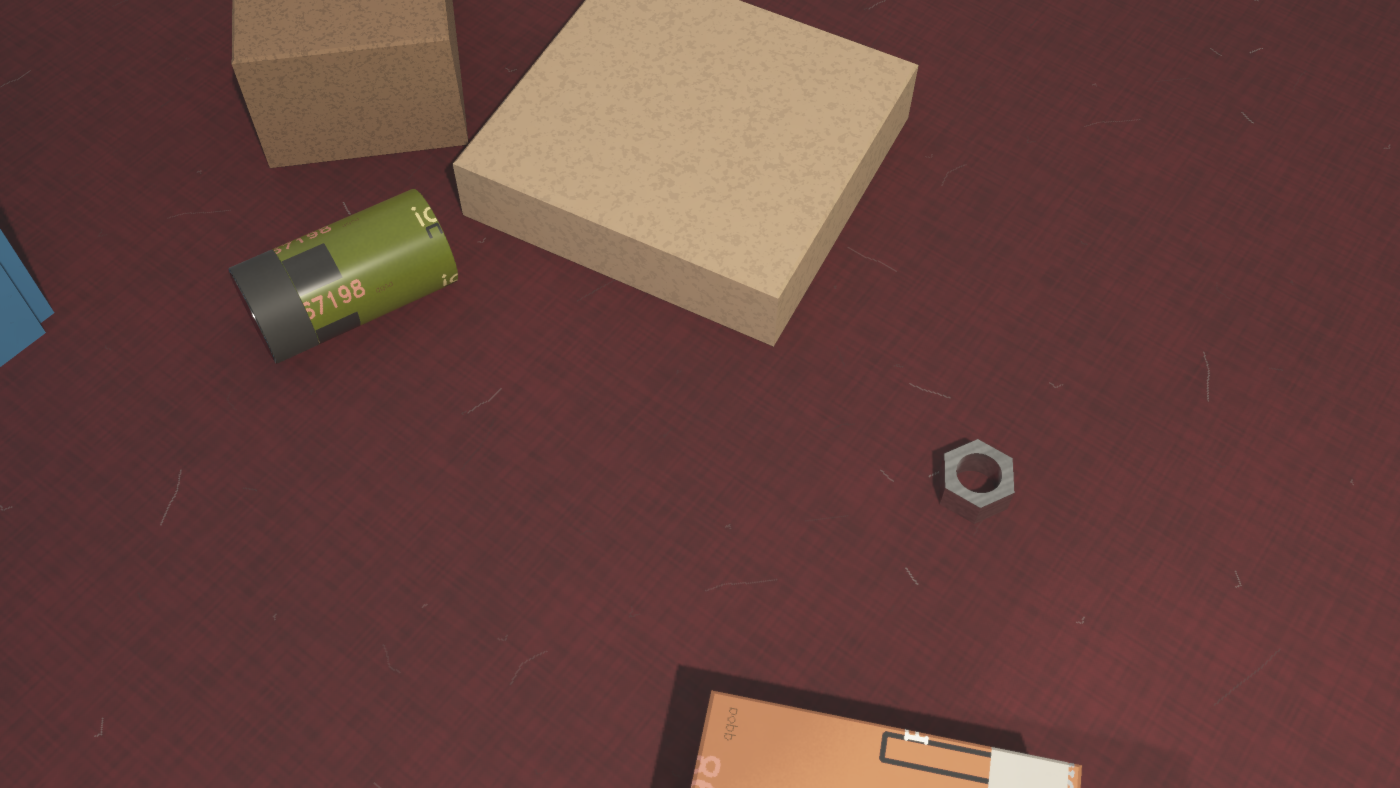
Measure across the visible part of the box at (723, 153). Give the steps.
True size ≈ 9.5 cm
Opposite edges: (528, 71), (853, 209)
Size in the image = √((853 − 528)² + (209 − 71)²) = 353 px
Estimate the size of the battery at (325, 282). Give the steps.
True size ≈ 5.0 cm
Opposite edges: (250, 317), (441, 230)
Size in the image = √((441 − 250)² + (317 − 230)²) = 210 px
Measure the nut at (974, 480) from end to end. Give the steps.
True size ≈ 1.8 cm
Opposite edges: (942, 463), (1010, 500)
Size in the image = √((1010 − 942)² + (500 − 463)²) = 77 px
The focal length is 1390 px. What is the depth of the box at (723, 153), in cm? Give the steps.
Depth = focal length × true size ÷ size in the image = 1390 × 9.5 ÷ 353 = 37.4 cm
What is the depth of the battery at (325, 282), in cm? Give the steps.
Depth = focal length × true size ÷ size in the image = 1390 × 5.0 ÷ 210 = 33.1 cm
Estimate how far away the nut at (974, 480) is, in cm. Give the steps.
Depth = focal length × true size ÷ size in the image = 1390 × 1.8 ÷ 77 = 32.5 cm
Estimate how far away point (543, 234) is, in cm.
36.6
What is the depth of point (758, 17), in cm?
38.9
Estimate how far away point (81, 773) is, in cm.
29.5
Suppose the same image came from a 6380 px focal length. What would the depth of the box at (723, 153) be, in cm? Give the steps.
Depth = focal length × true size ÷ size in the image = 6380 × 9.5 ÷ 353 = 171.7 cm
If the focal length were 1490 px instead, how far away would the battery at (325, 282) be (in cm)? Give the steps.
Depth = focal length × true size ÷ size in the image = 1490 × 5.0 ÷ 210 = 35.5 cm
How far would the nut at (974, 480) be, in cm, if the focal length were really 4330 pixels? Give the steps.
Depth = focal length × true size ÷ size in the image = 4330 × 1.8 ÷ 77 = 101.2 cm
